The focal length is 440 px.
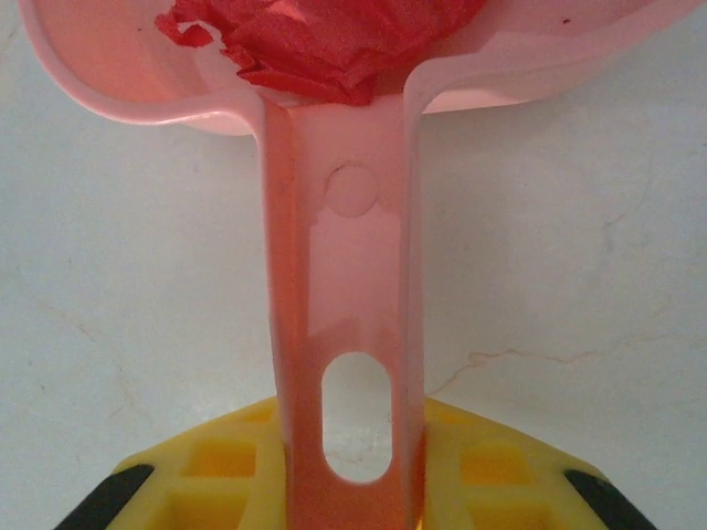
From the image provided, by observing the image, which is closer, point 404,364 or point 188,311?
point 404,364

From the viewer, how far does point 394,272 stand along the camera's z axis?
71 millimetres

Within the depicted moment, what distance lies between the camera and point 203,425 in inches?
2.96

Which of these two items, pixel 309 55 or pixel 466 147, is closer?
pixel 309 55

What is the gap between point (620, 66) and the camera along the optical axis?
96mm

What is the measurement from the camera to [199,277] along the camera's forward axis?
125mm

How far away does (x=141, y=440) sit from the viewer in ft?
0.45

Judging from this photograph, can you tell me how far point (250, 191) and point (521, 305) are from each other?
0.08 metres

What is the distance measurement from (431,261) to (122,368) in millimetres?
101

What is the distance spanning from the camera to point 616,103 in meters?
0.10

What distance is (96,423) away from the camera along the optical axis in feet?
0.46

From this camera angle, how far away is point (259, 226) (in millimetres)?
119

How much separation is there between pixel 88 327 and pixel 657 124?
0.16 meters

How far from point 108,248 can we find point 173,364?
0.132 ft

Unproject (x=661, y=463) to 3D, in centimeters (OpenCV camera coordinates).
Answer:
(7.5, 4.8, 10.4)

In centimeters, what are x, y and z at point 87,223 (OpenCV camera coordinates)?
(-8.0, -1.3, 13.1)

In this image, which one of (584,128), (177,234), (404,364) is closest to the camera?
(404,364)

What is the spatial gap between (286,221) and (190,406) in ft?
0.28

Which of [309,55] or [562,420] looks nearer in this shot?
[309,55]

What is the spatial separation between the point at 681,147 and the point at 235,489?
0.11 m

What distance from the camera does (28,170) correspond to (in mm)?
133

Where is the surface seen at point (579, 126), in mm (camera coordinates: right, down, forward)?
(53, -32, 99)

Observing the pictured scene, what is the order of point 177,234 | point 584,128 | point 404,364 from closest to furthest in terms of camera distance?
point 404,364 → point 584,128 → point 177,234
